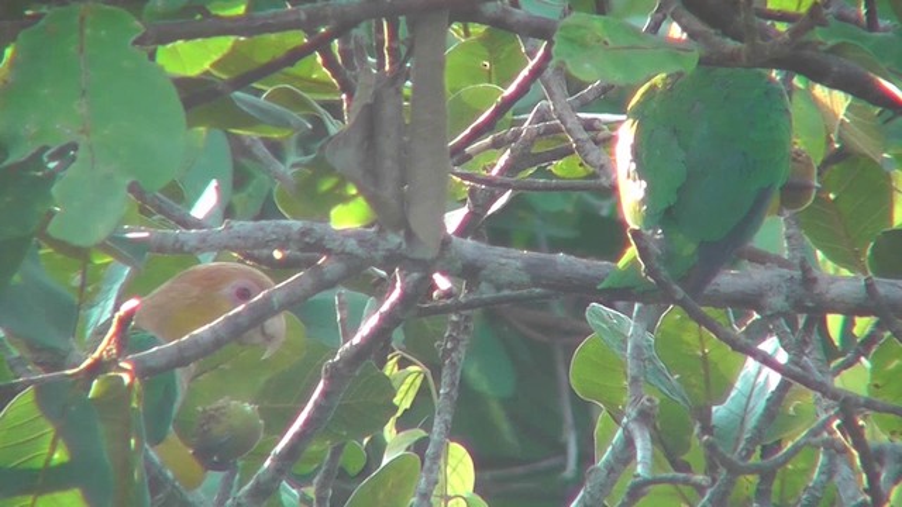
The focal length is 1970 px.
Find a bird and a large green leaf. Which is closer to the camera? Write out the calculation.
Bird: at (701, 168), depth ≈ 92.3 cm
Large green leaf: at (849, 211), depth ≈ 83.4 cm
Compare the depths: 83.4 < 92.3
Answer: large green leaf
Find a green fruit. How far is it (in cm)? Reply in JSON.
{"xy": [226, 433], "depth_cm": 76.4}
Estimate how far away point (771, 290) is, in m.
0.78
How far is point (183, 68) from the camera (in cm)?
65.0
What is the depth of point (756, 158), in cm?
90.3
